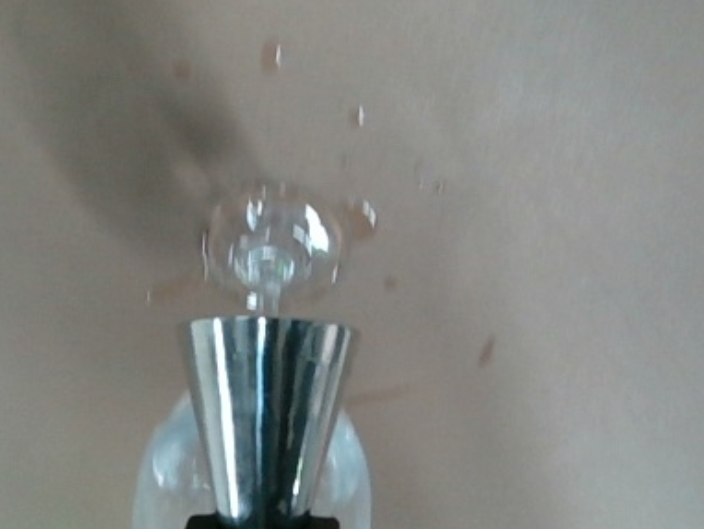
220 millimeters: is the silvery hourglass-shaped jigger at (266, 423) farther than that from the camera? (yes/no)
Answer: No.
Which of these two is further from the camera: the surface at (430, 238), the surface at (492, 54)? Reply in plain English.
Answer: Probably the surface at (430, 238).
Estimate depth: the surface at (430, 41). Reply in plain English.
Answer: Roughly 291 millimeters.
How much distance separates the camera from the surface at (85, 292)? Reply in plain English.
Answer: That's 356 millimeters.
